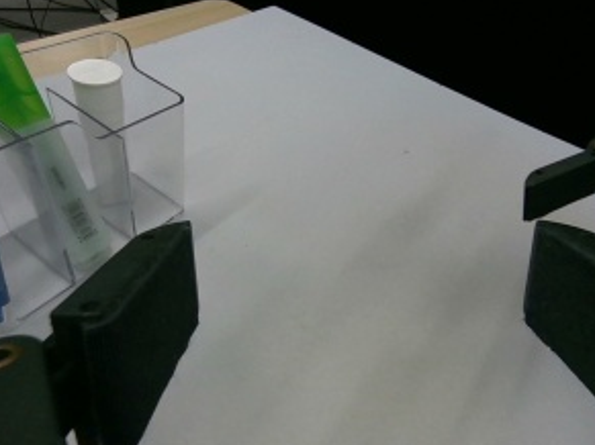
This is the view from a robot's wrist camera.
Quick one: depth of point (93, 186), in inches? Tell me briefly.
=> Point (93, 186) lies at roughly 8.7 in from the camera.
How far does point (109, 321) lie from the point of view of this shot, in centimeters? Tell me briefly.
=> In camera coordinates, point (109, 321) has a depth of 6.6 cm.
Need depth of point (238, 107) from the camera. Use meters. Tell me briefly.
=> The camera is separated from point (238, 107) by 0.403 m.
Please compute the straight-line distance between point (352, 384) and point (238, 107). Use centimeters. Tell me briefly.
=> Measured point to point, point (352, 384) and point (238, 107) are 26.7 cm apart.
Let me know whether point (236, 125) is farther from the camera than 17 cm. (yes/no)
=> yes
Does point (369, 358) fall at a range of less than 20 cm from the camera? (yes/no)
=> no
